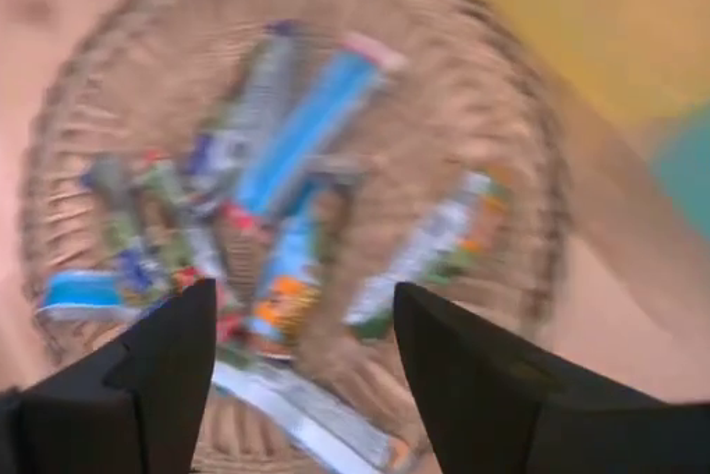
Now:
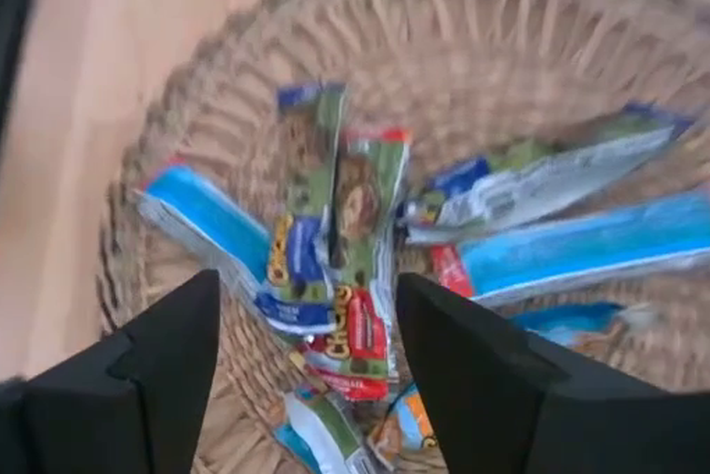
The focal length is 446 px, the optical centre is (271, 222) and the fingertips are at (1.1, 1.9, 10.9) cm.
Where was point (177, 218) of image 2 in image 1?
[72, 308]
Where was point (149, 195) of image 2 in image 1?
[51, 306]
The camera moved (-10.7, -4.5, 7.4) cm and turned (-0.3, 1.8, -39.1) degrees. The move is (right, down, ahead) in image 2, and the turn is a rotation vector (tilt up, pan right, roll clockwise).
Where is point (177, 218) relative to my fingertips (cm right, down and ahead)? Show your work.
In image 1: (72, 308)
Lens distortion: small
With the camera's turn undone = (72, 308) rotated by (0.3, -1.8, 39.1) degrees = (47, 156)
Disparity in x = 47 - 177 = -130 px
Pixels from centre = 47 - 271 = -224 px
Depth = (focal length * move right - pixels from centre * move ahead) / disparity = (446 * (-10.7) - (-224) * 7.4) / (-130) = (-4772.2 - (-1657.6)) / (-130) = -3114.6 / (-130) = 24.0 cm
Right of the camera = (x - centre x) * depth / focal length = (177 - 271) * 24.0 / 446 = -5.1 cm
Down from the camera = (y - centre y) * depth / focal length = (218 - 222) * 24.0 / 446 = -0.2 cm
From the fingertips = (right, down, depth) - fingertips = (-5.1, -0.2, 24.0) - (1.1, 1.9, 10.9) = (-6.2, -2.1, 13.1) cm
Between the fingers? no
